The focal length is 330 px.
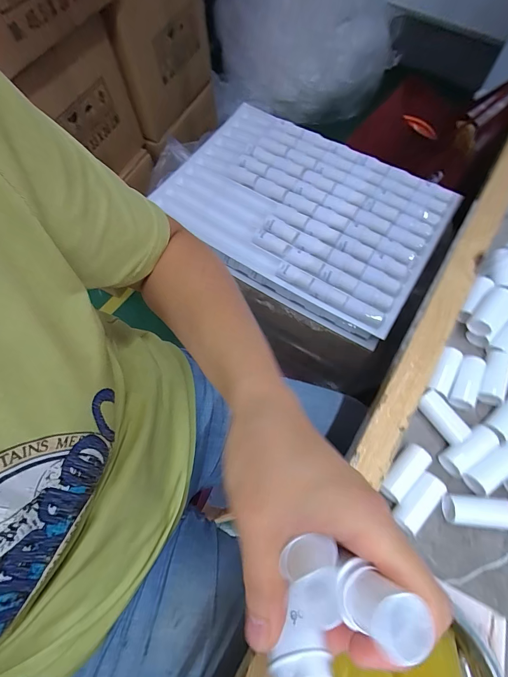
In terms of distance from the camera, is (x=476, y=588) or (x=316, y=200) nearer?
(x=476, y=588)

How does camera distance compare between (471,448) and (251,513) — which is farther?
(471,448)

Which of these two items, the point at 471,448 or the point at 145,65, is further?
the point at 145,65

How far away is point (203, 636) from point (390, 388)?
0.300 m

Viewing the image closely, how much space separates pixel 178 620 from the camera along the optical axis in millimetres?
319

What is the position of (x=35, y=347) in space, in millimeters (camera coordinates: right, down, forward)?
(-122, 5, 182)

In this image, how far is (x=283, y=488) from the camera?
146mm

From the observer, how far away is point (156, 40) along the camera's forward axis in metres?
0.764

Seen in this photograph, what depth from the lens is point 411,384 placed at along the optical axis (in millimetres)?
284

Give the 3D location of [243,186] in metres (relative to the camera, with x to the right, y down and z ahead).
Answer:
(-0.018, -0.265, 0.568)

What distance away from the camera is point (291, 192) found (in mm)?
542

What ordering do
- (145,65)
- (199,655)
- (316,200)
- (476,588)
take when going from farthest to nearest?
1. (145,65)
2. (316,200)
3. (199,655)
4. (476,588)

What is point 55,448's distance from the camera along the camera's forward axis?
198 millimetres

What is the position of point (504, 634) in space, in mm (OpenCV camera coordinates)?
(178, 210, 231)

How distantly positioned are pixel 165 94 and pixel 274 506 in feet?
3.505

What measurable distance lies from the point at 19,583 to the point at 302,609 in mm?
174

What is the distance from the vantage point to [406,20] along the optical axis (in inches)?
46.06

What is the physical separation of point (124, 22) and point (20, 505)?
3.001 feet

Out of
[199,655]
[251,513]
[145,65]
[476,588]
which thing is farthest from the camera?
[145,65]

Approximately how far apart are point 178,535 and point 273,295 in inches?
14.56

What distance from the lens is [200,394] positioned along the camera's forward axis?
41.8 cm

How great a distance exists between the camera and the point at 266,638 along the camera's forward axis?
0.140m

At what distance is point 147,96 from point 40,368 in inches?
36.32
